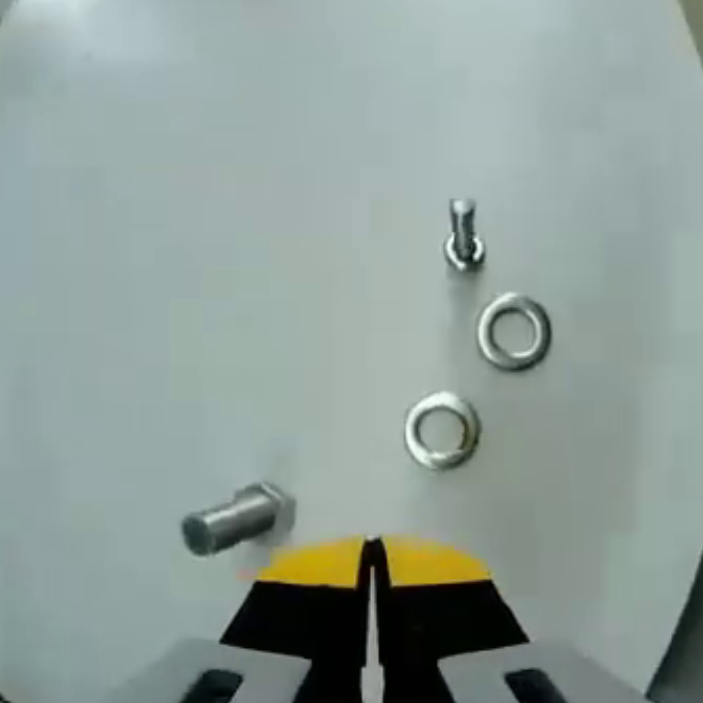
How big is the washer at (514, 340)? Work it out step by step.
Physical size ≈ 3.7 cm
Opposite edges: (514, 293), (514, 369)
Size in the image = 369 - 293 = 76 px
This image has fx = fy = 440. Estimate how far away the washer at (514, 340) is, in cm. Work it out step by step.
Distance from the camera = focal length · physical size / size in the image = 440 · 3.7 / 76 = 21.4 cm
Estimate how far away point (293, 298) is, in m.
0.235
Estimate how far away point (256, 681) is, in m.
0.054
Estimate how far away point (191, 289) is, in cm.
25.1
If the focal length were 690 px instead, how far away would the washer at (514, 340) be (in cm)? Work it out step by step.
Distance from the camera = focal length · physical size / size in the image = 690 · 3.7 / 76 = 33.6 cm
